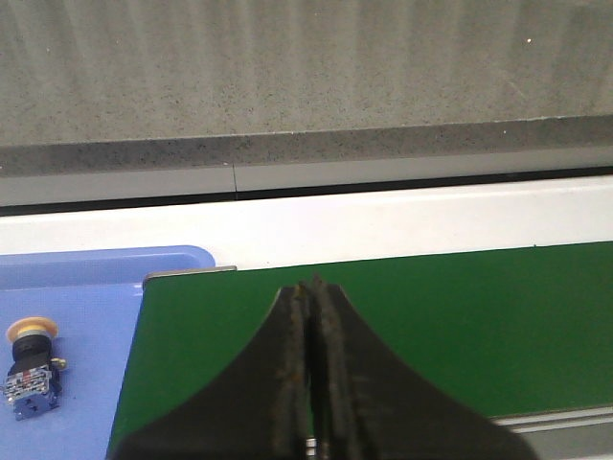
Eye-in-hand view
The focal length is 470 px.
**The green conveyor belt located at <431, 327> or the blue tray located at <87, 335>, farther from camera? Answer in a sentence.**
Out of the green conveyor belt located at <431, 327> and the blue tray located at <87, 335>, the one further from the camera is the blue tray.

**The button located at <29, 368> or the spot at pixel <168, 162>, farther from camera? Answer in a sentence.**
Out of the button located at <29, 368> and the spot at pixel <168, 162>, the one further from the camera is the spot at pixel <168, 162>.

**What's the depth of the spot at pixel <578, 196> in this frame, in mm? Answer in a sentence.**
The range from the camera to the spot at pixel <578, 196> is 578 mm.

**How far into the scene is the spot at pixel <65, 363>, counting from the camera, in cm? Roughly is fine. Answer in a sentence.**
The distance from the camera to the spot at pixel <65, 363> is 39 cm.

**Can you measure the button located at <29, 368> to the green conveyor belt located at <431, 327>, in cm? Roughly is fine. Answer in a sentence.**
The button located at <29, 368> and the green conveyor belt located at <431, 327> sit about 31 cm from each other.

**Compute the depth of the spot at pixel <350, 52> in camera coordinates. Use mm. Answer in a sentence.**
Looking through the camera, the spot at pixel <350, 52> is about 684 mm away.

